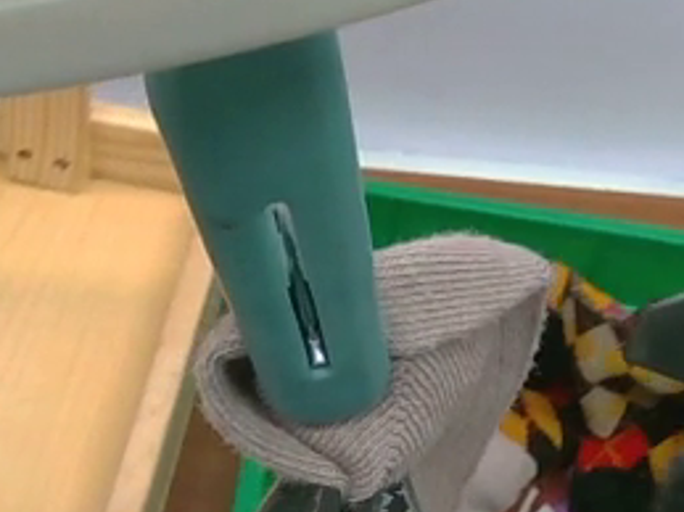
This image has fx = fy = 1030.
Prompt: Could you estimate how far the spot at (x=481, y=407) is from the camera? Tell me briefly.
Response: 14.1 cm.

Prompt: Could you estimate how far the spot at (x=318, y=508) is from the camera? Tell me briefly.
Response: 11.6 cm.

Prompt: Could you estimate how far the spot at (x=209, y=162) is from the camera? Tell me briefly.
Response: 9.2 cm.

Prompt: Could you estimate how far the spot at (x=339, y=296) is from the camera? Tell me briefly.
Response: 10.7 cm.

